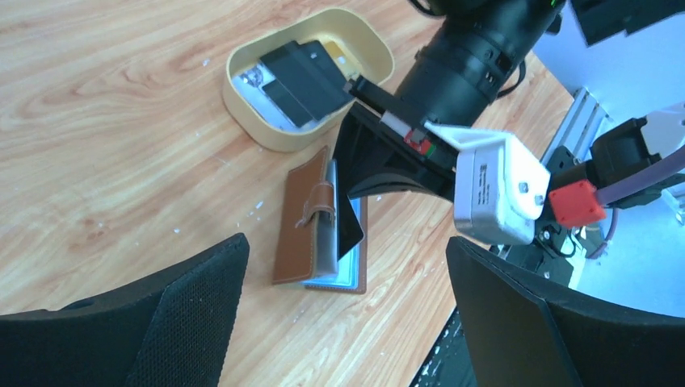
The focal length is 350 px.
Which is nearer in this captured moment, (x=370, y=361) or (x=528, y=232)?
(x=528, y=232)

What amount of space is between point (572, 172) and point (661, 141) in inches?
4.30

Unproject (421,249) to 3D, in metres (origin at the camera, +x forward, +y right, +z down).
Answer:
(0.372, 0.077, 0.056)

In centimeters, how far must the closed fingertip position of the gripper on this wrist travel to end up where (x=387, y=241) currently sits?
21.3

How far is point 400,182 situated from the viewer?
244mm

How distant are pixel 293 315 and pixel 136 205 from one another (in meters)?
0.153

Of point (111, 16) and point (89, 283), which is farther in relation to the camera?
point (111, 16)

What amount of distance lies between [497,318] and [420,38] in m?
0.486

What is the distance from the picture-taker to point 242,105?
297mm

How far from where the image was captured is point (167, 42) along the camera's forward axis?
32.7cm

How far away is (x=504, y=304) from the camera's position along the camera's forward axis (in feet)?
0.307

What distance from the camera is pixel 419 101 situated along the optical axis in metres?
0.216

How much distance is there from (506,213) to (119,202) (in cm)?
26.9

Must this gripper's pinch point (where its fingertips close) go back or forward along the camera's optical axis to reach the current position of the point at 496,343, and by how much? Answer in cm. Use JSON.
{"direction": "back", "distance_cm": 5.1}

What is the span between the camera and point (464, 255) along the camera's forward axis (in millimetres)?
126

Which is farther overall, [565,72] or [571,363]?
[565,72]

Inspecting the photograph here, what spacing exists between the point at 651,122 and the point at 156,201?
49.4cm

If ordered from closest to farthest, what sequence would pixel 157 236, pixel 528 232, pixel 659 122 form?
pixel 528 232
pixel 157 236
pixel 659 122

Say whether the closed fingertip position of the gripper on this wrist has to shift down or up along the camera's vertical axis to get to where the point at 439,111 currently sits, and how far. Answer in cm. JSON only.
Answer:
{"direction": "up", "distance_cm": 7.1}

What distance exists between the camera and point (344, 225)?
27.3 centimetres

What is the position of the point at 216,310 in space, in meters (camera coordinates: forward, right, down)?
(0.115, -0.044, 0.037)

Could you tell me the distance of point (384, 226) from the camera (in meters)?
0.362

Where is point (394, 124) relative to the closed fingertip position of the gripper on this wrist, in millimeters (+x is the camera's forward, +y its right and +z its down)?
(66, 29, -63)

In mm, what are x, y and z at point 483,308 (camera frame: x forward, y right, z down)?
(108, 42, 35)

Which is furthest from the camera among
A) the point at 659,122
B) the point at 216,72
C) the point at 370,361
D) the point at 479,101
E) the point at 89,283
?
the point at 659,122

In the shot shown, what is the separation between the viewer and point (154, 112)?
300 millimetres

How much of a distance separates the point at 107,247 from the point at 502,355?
0.269 meters
